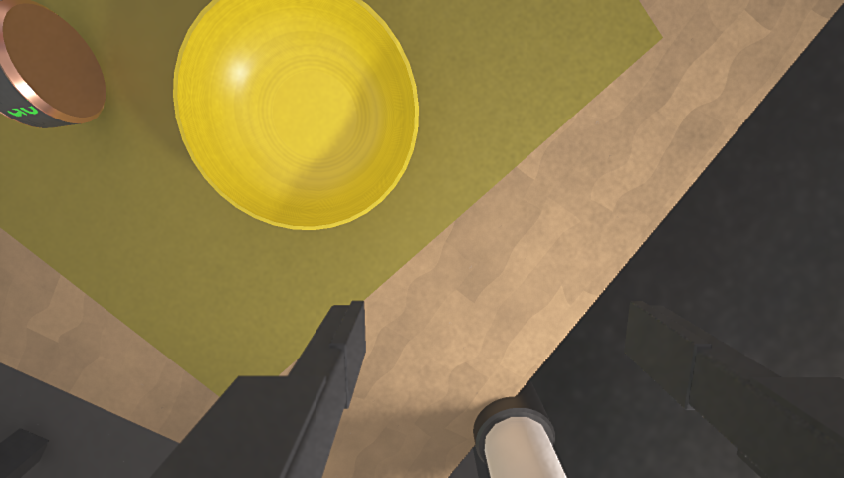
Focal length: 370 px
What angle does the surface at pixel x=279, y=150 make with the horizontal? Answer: 10°
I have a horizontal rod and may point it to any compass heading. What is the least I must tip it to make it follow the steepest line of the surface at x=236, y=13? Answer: 64°
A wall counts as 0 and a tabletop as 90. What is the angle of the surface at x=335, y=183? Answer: 53°
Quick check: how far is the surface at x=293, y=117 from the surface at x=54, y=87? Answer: 164 millimeters
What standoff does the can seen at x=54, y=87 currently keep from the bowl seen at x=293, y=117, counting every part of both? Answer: 80 millimeters
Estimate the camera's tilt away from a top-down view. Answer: 16°
